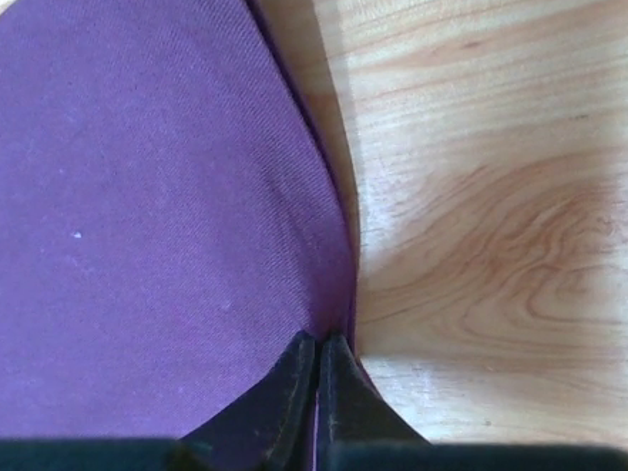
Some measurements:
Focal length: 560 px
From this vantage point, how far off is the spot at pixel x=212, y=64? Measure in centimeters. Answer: Looks like 13.2 centimeters.
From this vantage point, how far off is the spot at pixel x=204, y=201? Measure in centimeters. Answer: Looks like 14.6 centimeters.
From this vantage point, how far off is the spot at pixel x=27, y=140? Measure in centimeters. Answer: Looks like 16.5 centimeters.
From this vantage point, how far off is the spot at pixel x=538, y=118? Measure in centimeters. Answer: Looks like 11.0 centimeters.
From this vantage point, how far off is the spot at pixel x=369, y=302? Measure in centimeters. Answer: Looks like 14.0 centimeters.
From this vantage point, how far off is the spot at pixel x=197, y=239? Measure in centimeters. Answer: Looks like 15.2 centimeters.
